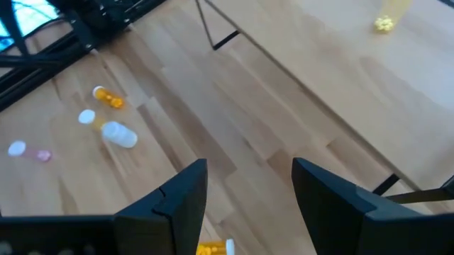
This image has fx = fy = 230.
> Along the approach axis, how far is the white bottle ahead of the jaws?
267 mm
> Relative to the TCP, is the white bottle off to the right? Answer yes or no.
No
